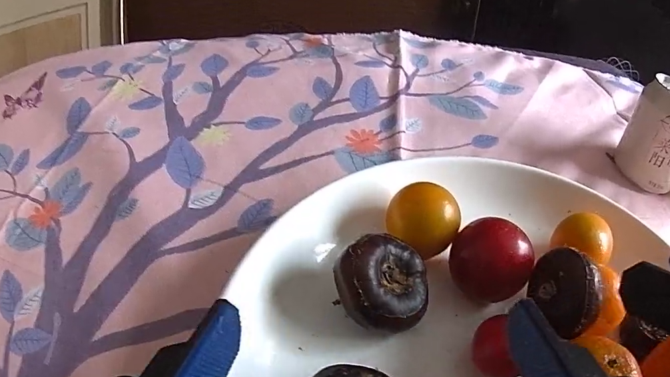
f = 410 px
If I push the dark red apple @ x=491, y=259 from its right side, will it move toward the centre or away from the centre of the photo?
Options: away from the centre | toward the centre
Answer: toward the centre
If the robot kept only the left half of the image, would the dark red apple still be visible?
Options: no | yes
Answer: no
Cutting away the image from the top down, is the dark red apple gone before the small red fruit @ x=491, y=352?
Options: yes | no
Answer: yes
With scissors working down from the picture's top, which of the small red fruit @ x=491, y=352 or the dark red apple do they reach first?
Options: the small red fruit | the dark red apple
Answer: the dark red apple
